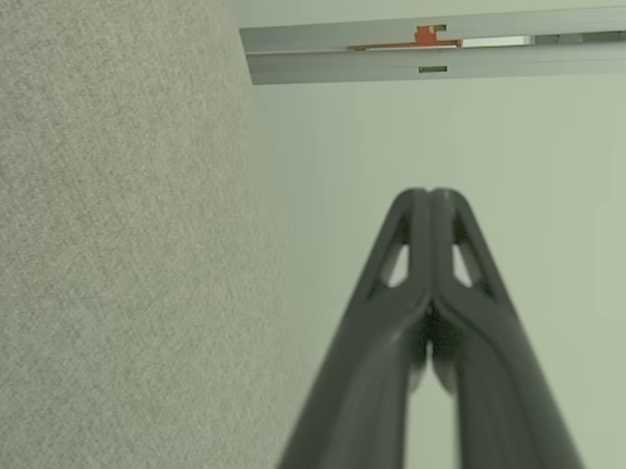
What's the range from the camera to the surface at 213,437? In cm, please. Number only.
35.7
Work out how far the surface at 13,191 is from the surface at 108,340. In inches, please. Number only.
3.0
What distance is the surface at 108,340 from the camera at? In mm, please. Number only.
264
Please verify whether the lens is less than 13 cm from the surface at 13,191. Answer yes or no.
no
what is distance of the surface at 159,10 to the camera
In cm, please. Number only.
30.5
